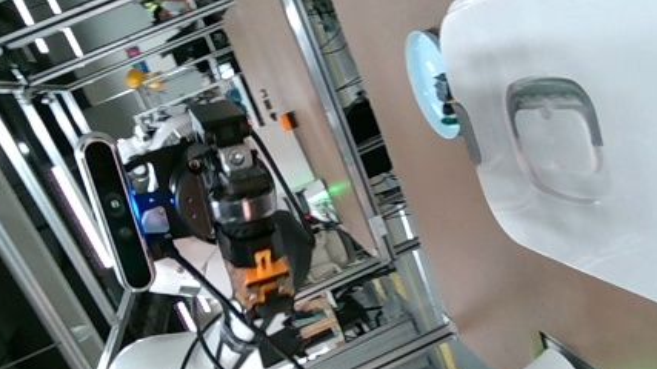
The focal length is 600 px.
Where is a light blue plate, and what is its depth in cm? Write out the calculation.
Pixel: (425, 62)
Endpoints: (416, 31), (441, 135)
Size in the image = sqrt((441 - 416)^2 + (135 - 31)^2) = 107 px
Real size: about 18.3 cm
Depth = focal length * real size / size in the image = 600 * 18.3 / 107 = 102.6 cm
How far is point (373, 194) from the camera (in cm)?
242.6
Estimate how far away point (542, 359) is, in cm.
101.7
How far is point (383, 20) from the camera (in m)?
1.13
